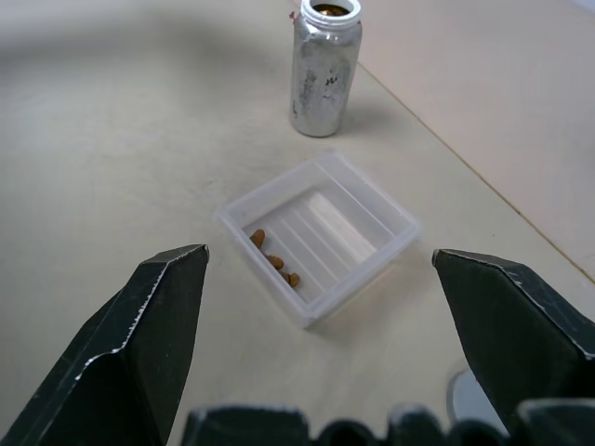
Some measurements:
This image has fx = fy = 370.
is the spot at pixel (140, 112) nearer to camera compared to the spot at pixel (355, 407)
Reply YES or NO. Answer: NO
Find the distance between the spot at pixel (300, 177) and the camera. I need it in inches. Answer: 12.6 in
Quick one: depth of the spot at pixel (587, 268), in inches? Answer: 11.5 in
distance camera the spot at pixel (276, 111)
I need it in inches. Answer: 14.9 in
